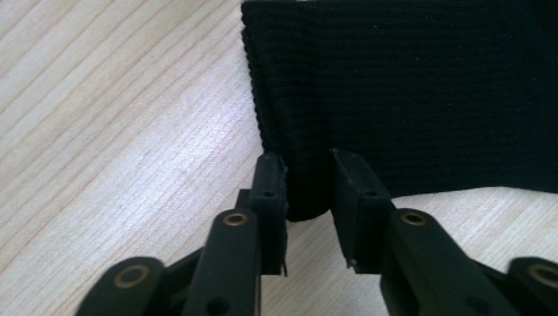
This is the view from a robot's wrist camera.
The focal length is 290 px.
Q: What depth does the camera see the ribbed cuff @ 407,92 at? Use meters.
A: Around 0.097m.
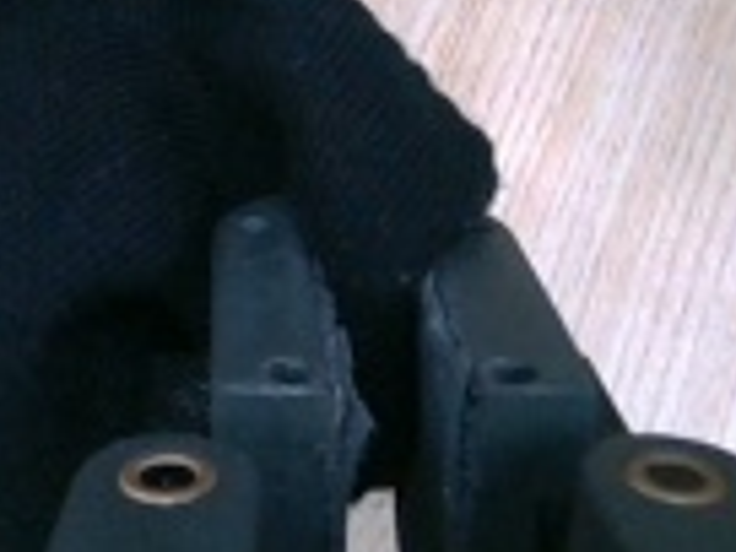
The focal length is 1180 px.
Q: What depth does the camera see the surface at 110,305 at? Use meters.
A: Around 0.089m.
